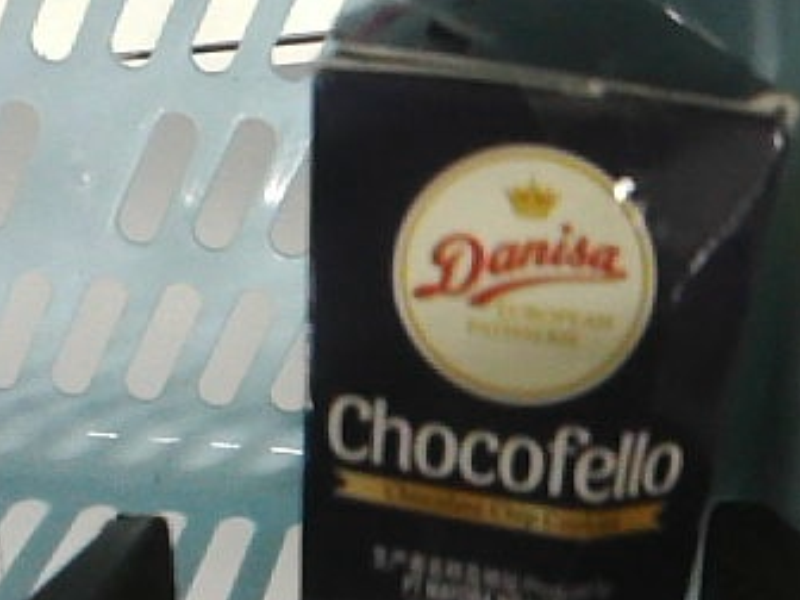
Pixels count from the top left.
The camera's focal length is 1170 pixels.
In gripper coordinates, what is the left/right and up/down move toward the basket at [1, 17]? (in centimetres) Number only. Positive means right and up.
-9.4, 3.7
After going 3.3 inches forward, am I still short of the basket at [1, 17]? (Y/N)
Y
